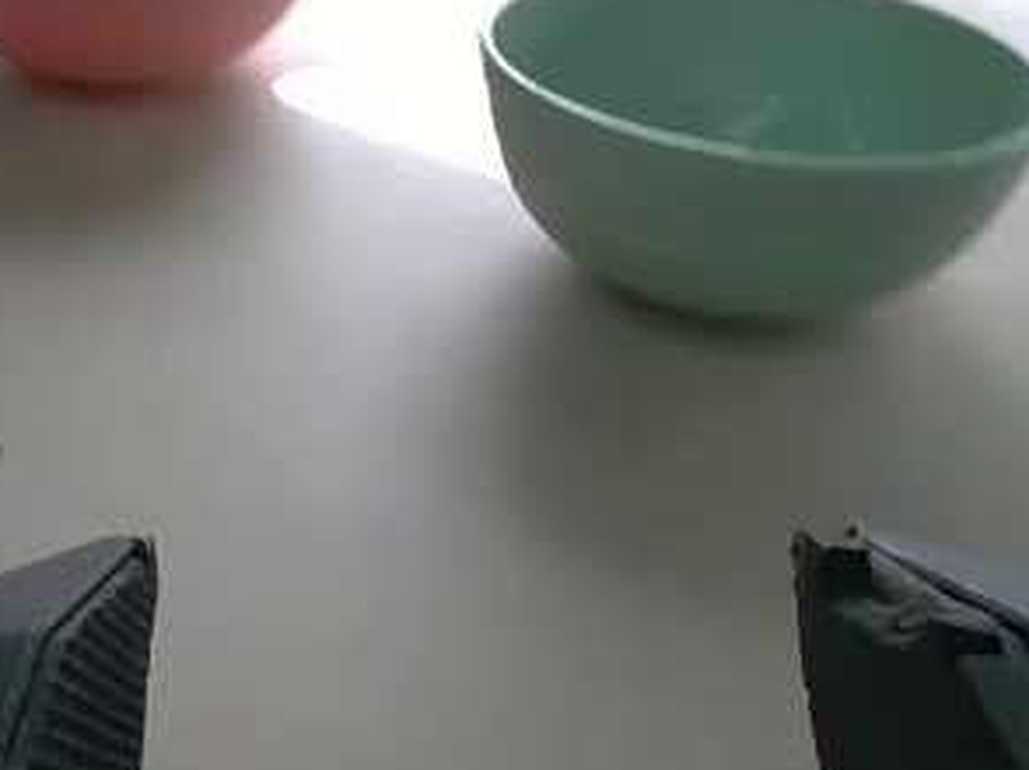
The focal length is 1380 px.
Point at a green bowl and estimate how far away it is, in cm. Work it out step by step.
Location: (684, 152)
Edges: (499, 130), (1027, 163)
Span in pixels = √((1027 − 499)² + (163 − 130)²) = 529 px
True span ≈ 11.3 cm
Depth = focal length × true span ÷ span in pixels = 1380 × 11.3 ÷ 529 = 29.5 cm
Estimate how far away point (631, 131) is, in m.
0.282
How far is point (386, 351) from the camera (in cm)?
33.4
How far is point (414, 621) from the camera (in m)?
0.256
